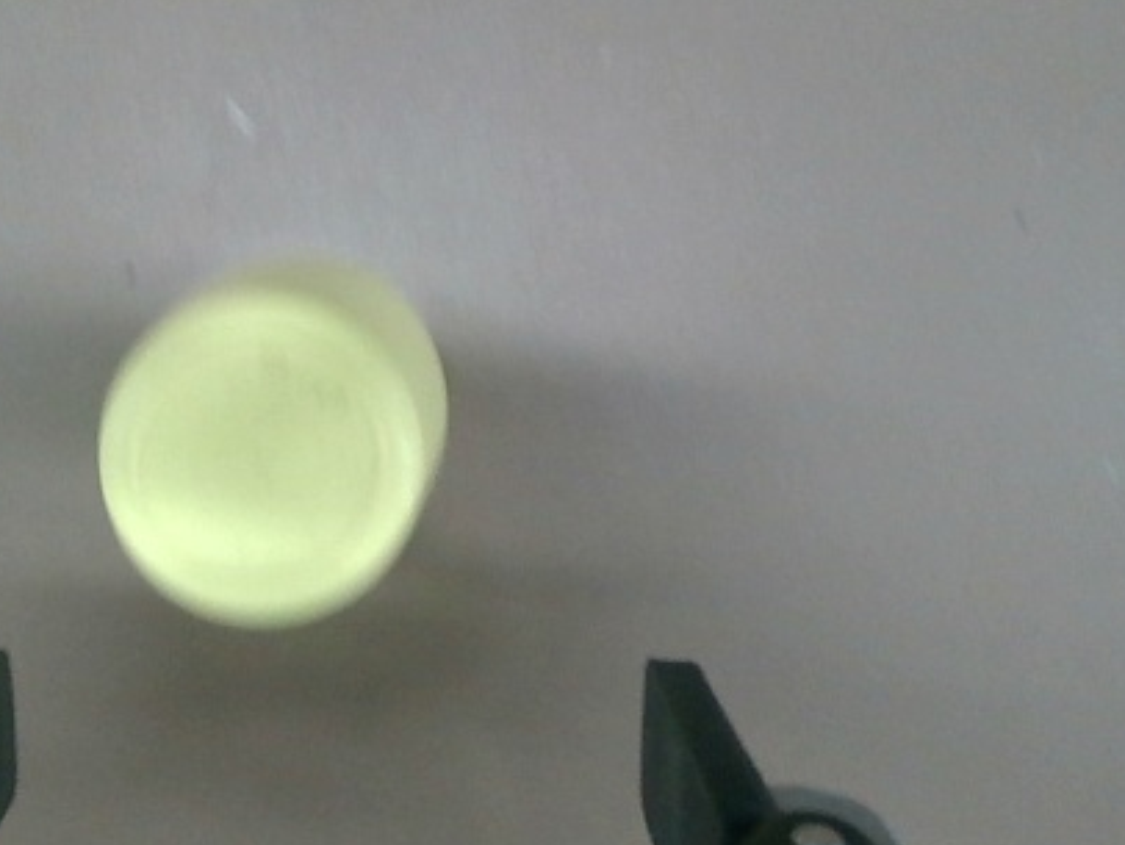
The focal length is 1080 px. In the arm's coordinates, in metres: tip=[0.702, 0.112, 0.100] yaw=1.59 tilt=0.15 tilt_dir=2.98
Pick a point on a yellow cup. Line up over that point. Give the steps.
Yellow cup: at (270, 441)
Spot straight below the gripper: (350, 550)
Offset right in the image ≈ -0.011 m
Offset up in the image ≈ 0.036 m
Image right, in the arm's axes = (cos(yaw), sin(yaw)) = (cos(1.59), sin(1.59)) = (-0.019, 1.000)
Image up, in the arm's axes = (-sin(yaw), cos(yaw)) = (-1.000, -0.019)
Move = offset right · image right + offset up · image up = -0.011 · (-0.019, 1.000) + 0.036 · (-1.000, -0.019) = (-0.036, -0.012) m
Goal = tip + move = (0.702, 0.112) + (-0.036, -0.012) = (0.666, 0.100) m
Length of the move = √((-0.036)² + (-0.012)²) = 0.038 m
Already lined up (within 0.02 m)? 0.038 ≥ 0.02, so no
